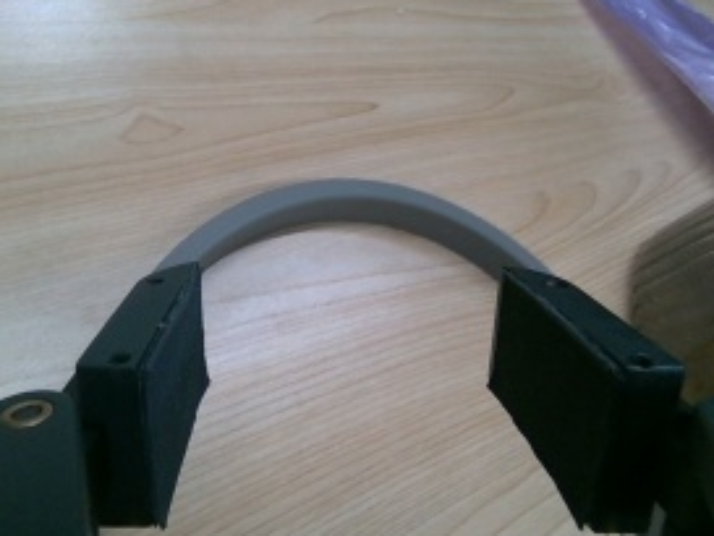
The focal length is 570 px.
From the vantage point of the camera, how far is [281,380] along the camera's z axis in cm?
17.0

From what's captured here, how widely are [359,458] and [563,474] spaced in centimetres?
9.7

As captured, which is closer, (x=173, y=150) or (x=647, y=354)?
(x=647, y=354)

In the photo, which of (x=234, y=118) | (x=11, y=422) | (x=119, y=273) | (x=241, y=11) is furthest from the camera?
(x=241, y=11)

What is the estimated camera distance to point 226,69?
0.21 meters

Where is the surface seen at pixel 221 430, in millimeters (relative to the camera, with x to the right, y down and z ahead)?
(-38, 45, 154)

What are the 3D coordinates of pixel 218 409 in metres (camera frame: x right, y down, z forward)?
(-0.039, 0.040, 0.156)

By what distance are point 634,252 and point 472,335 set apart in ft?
0.42

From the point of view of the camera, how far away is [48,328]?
0.14 meters

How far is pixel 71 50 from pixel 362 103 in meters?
0.12

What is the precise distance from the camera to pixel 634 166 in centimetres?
33.7

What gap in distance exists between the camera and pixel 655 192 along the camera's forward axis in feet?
1.10

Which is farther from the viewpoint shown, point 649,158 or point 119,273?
point 649,158

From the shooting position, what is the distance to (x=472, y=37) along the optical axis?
0.31m

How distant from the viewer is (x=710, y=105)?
16.88 inches

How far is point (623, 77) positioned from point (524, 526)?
11.99 inches

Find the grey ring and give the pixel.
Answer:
(362, 205)

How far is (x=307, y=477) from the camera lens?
161mm
